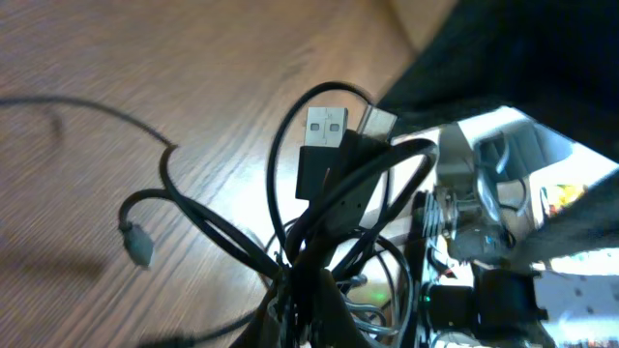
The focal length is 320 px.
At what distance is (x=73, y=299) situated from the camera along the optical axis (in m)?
0.176

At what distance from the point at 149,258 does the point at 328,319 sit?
0.607 ft

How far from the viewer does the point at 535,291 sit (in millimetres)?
343

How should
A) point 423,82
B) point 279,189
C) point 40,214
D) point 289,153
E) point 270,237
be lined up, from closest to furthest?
1. point 423,82
2. point 40,214
3. point 270,237
4. point 279,189
5. point 289,153

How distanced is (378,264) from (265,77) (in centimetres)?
27.9

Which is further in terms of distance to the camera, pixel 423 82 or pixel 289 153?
pixel 289 153

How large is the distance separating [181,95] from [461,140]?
280.2cm

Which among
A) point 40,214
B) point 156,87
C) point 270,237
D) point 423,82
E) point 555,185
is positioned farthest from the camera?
point 555,185

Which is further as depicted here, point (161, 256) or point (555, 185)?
point (555, 185)

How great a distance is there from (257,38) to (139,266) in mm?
250

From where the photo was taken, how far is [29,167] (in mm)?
173

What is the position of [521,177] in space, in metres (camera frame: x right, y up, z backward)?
(1.617, -0.022, -2.379)

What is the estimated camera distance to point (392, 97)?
11.8 cm

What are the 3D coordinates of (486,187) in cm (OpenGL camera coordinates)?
(131.2, -9.3, -231.7)

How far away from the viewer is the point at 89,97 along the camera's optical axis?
20.2 cm

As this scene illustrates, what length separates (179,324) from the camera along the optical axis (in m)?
0.216

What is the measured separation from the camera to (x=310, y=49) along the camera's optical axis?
1.326 feet

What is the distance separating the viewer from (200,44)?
276 millimetres

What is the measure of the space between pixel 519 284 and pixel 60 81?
1.525ft

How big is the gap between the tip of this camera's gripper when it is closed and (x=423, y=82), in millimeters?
82

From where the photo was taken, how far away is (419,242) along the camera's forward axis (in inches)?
19.35

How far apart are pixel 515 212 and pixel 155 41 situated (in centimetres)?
285.9

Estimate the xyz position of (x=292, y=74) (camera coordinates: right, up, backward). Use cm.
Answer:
(-2.1, 11.6, -36.6)

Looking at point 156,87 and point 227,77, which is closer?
point 156,87

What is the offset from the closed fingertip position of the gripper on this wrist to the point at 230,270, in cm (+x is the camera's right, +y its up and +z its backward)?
(-6.3, -4.4, -15.8)

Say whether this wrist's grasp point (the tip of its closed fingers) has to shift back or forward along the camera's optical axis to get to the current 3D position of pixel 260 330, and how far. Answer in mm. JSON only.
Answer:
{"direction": "back", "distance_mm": 34}

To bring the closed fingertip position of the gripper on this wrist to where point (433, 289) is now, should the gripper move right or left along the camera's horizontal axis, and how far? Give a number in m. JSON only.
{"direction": "right", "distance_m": 0.173}
